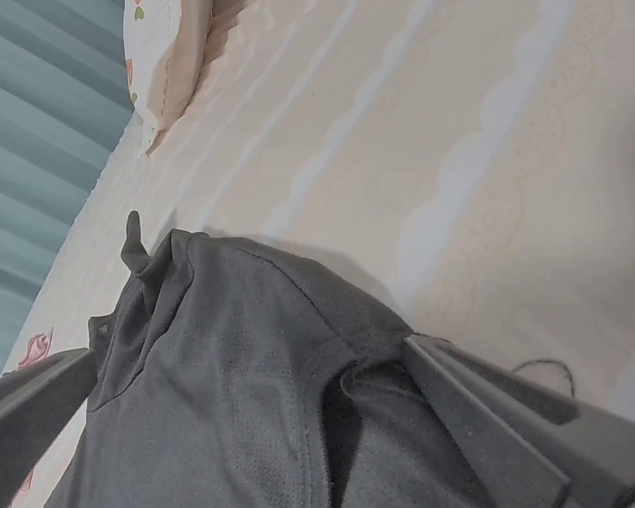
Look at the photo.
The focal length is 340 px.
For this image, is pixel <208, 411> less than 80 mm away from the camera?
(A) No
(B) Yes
A
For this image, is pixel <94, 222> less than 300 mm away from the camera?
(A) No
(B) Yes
A
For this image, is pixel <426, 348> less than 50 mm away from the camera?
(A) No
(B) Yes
A
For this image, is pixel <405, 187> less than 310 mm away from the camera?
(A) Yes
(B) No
A
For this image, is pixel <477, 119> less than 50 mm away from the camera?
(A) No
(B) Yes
A
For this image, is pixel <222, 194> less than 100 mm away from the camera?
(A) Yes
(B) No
B
